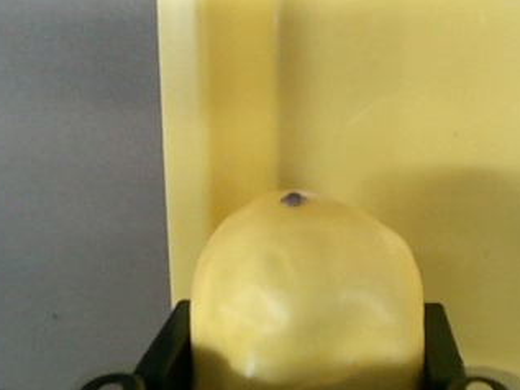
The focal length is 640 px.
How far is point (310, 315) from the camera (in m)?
0.117
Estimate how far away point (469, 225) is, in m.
0.202
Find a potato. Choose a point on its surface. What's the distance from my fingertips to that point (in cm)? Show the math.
Where the fingertips would meet: at (311, 361), depth ≈ 16.4 cm
Potato: at (301, 336), depth ≈ 11.6 cm
Ahead = object depth − fingertip depth = 11.6 − 16.4 = -4.8 cm
Right of the fingertips ≈ 0.1 cm
Down from the fingertips ≈ -2.3 cm
Straight-line distance = √(ahead² + right² + down²) = √((-4.8)² + 0.1² + (-2.3)²) = 5.3 cm
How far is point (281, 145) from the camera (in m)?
0.215
